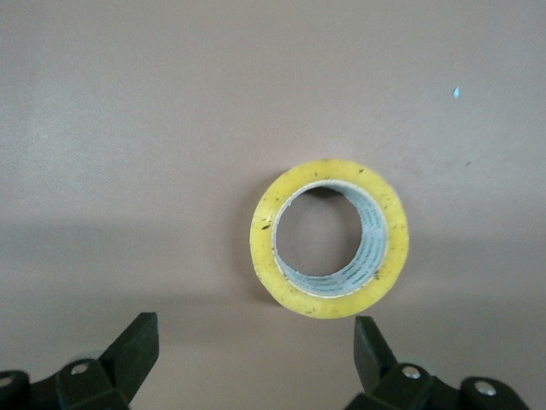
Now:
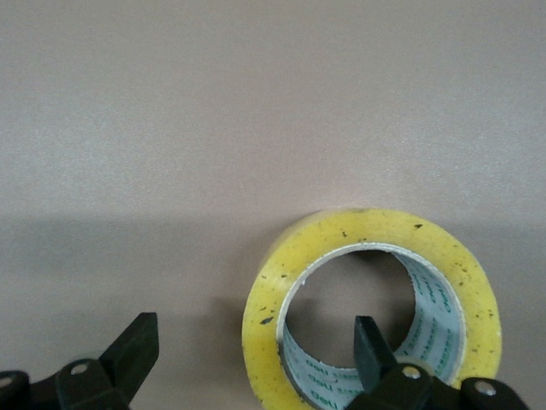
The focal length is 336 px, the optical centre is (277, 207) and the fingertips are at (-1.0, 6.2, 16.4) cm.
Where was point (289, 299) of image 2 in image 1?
[280, 215]
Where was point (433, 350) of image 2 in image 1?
[370, 255]
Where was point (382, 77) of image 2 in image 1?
[345, 77]
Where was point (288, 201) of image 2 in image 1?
[278, 160]
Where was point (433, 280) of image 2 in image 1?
[370, 207]
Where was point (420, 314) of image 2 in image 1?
[364, 238]
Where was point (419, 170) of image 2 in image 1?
[366, 141]
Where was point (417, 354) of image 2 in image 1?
[360, 262]
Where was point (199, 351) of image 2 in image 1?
[213, 262]
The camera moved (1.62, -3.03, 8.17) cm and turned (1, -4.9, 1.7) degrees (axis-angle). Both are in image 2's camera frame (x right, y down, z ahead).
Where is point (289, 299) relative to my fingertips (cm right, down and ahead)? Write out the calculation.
Same point in image 1: (280, 215)
Lens distortion: small
Without the rotation = (280, 215) rotated by (-1, 4.9, -1.7) degrees = (309, 220)
Shift in y = 220 − 299 = -79 px
Pixels from centre = 220 − 207 = 13 px
Depth = (focal length × move down − pixels from centre × move ahead) / shift = (336 × (-3.03) − 13 × 8.17) / (-79) = (-1018.08 − 106.21) / (-79) = -1124.29 / (-79) = 14.2 cm
Right of the camera = (x − centre x) × depth / focal length = (289 − 277) × 14.2 / 336 = 0.5 cm
Down from the camera = (y − centre y) × depth / focal length = (299 − 207) × 14.2 / 336 = 3.9 cm
Offset = (right, down, depth) − fingertips = (0.5, 3.9, 14.2) − (-1.0, 6.2, 16.4) = (1.5, -2.3, -2.2) cm
Would the fingertips close on that exact spot? no
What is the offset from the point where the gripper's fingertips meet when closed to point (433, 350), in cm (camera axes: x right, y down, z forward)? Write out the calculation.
Same point in image 1: (370, 255)
Lens distortion: small
Without the rotation = (370, 255) rotated by (-1, 4.9, -1.7) degrees = (404, 259)
Shift in y = 259 − 350 = -91 px
Pixels from centre = 259 − 207 = 52 px
Depth = (focal length × move down − pixels from centre × move ahead) / shift = (336 × (-3.03) − 52 × 8.17) / (-91) = (-1018.08 − 424.84) / (-91) = -1442.92 / (-91) = 15.9 cm
Right of the camera = (x − centre x) × depth / focal length = (433 − 277) × 15.9 / 336 = 7.4 cm
Down from the camera = (y − centre y) × depth / focal length = (350 − 207) × 15.9 / 336 = 6.8 cm
Offset = (right, down, depth) − fingertips = (7.4, 6.8, 15.9) − (-1.0, 6.2, 16.4) = (8.4, 0.6, -0.5) cm
Would the fingertips close on that exact spot? no
